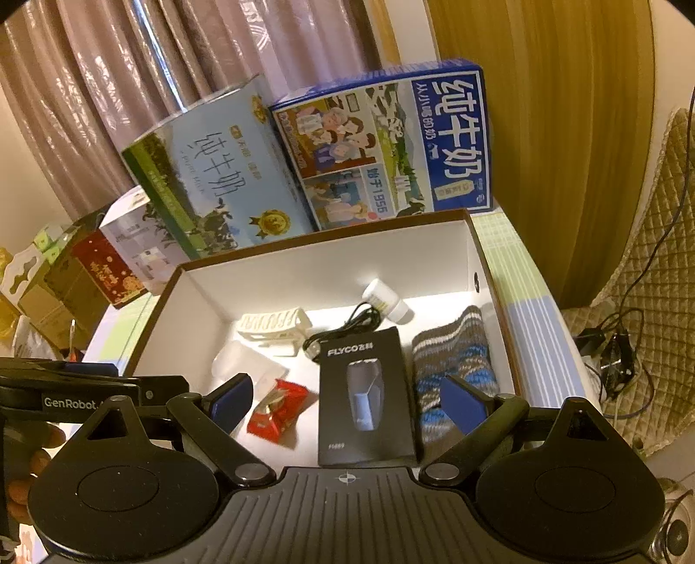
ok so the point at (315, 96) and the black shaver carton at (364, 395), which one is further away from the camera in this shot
point at (315, 96)

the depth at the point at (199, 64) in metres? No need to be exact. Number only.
0.94

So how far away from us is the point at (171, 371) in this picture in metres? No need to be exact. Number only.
0.33

